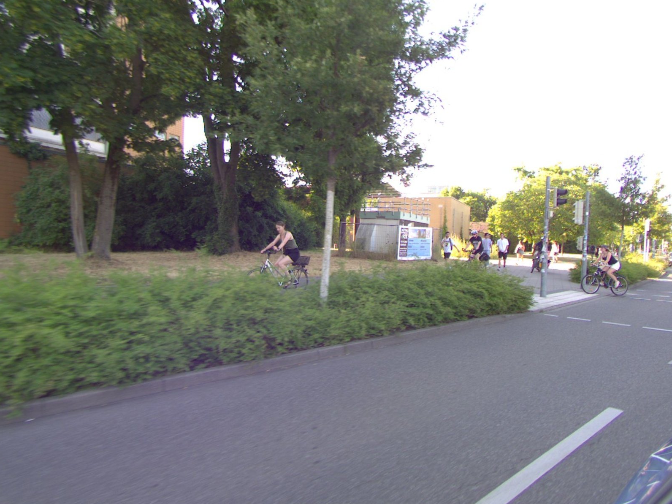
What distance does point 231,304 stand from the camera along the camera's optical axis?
16.8 feet

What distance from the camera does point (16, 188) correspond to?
19063mm

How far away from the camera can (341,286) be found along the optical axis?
7239 mm

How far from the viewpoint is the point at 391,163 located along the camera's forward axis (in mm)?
6331

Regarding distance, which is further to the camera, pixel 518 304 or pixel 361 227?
pixel 361 227

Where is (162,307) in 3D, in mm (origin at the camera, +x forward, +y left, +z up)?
(4999, 2081, -645)

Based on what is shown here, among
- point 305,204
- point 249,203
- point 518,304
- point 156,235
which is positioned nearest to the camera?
point 518,304

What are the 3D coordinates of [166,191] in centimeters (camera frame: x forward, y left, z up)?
(2066, 842, 288)

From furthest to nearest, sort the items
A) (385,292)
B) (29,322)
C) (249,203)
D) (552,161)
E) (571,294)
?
(552,161) > (249,203) > (571,294) > (385,292) > (29,322)

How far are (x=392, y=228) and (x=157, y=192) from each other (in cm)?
1256

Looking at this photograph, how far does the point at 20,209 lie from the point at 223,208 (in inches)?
371

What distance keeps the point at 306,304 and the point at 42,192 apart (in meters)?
17.4

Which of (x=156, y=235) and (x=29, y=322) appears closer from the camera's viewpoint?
(x=29, y=322)

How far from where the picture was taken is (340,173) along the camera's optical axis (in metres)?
6.91

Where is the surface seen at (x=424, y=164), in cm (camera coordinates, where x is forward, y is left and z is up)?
(707, -149, 141)

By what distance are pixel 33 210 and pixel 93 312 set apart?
1826 cm

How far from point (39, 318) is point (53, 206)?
1719 centimetres

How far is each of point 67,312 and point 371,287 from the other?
413 centimetres

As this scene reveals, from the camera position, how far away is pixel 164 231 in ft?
74.3

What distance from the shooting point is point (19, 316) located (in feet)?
12.4

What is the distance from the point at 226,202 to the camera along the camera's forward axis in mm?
18111

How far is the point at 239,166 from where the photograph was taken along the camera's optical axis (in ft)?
43.9

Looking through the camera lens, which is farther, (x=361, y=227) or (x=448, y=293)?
(x=361, y=227)
